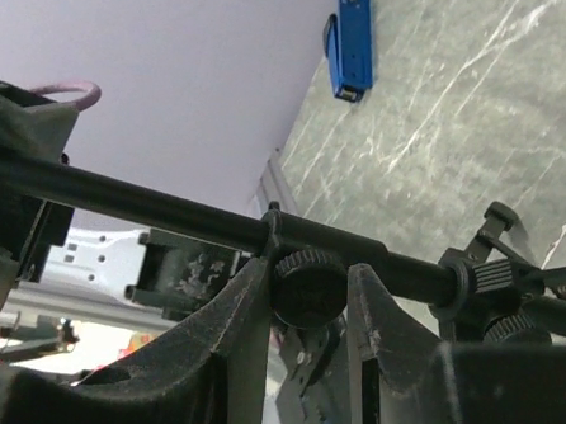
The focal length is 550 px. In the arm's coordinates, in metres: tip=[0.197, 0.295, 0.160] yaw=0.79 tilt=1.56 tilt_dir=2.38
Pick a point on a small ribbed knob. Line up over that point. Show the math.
Small ribbed knob: at (310, 283)
Where the gripper would land: (313, 273)
Error right in the picture ≈ 0.003 m
Error up in the picture ≈ -0.006 m
Picture right, in the arm's axes = (cos(yaw), sin(yaw)) = (cos(0.79), sin(0.79)) = (0.704, 0.710)
Picture up, in the arm's axes = (-sin(yaw), cos(yaw)) = (-0.710, 0.704)
Move = error right · picture right + error up · picture up = 0.003 · (0.704, 0.710) + (-0.006) · (-0.710, 0.704) = (0.006, -0.002) m
Target = tip + move = (0.197, 0.295) + (0.006, -0.002) = (0.203, 0.293) m
Length of the move = √(0.006² + (-0.002)²) = 0.006 m
Already lined up (within 0.02 m)? 0.006 < 0.02, so yes
